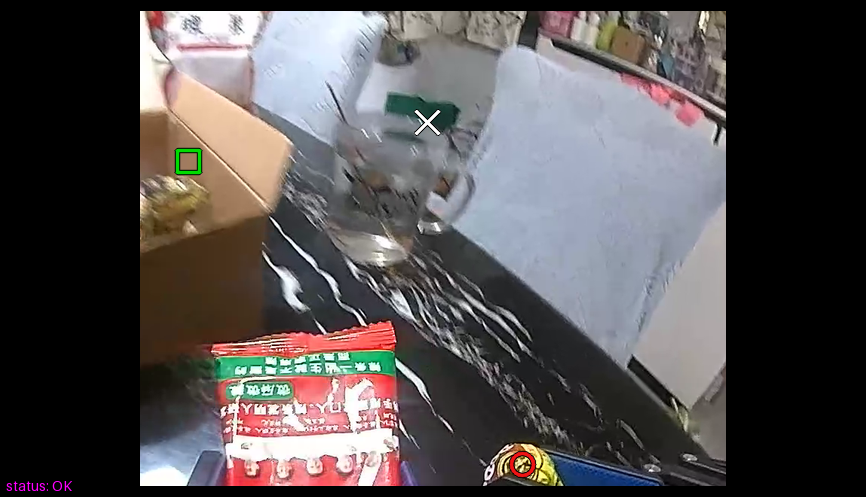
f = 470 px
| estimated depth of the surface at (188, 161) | 34.1 centimeters |
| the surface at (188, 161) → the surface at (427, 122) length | 200.4 centimeters |
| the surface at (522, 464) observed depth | 13.2 centimeters |
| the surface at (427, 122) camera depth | 225.9 centimeters |
